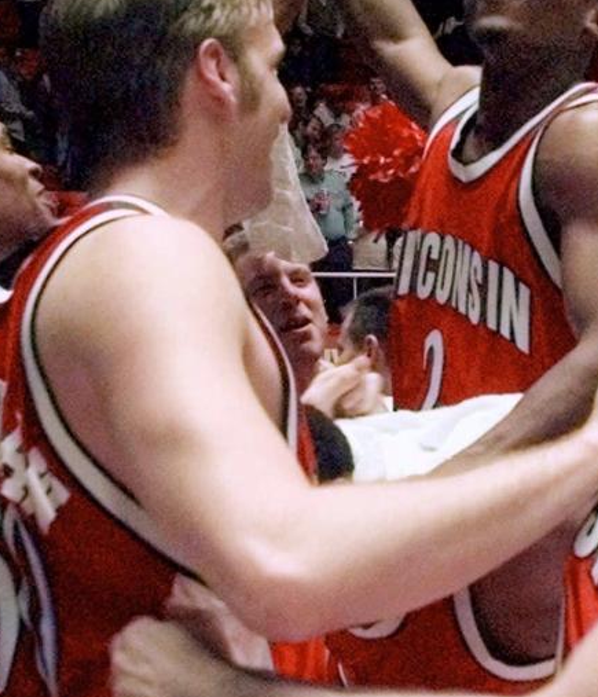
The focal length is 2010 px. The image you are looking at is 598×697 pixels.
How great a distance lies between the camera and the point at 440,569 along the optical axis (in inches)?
70.1

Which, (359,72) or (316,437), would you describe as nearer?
(316,437)

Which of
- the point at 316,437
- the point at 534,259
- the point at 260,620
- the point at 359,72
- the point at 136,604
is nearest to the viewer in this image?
the point at 260,620

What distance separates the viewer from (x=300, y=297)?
2716 mm

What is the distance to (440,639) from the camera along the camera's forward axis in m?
3.46

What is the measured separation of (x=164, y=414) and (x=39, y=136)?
1310 cm

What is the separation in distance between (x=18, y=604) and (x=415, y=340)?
1.82m

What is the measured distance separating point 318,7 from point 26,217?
14.0m

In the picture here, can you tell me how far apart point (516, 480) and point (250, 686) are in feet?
0.99

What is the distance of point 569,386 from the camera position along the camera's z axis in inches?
125

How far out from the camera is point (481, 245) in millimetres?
3740

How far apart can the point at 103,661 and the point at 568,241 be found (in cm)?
162

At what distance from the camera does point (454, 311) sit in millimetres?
3816

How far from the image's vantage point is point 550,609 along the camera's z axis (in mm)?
3399

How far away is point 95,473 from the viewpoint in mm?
2037

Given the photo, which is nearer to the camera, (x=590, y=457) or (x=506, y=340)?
(x=590, y=457)

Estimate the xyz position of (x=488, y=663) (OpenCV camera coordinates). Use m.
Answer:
(0.32, 0.54, 3.43)

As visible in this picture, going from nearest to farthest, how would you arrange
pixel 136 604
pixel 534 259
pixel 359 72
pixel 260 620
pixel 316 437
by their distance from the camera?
pixel 260 620, pixel 136 604, pixel 316 437, pixel 534 259, pixel 359 72

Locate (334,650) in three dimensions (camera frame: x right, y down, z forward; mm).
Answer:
(65, 549, 3657)

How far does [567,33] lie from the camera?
12.5 feet

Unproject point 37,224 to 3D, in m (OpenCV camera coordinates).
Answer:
(-0.45, -0.21, 3.51)

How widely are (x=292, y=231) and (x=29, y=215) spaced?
71 centimetres

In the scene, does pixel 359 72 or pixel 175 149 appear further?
pixel 359 72
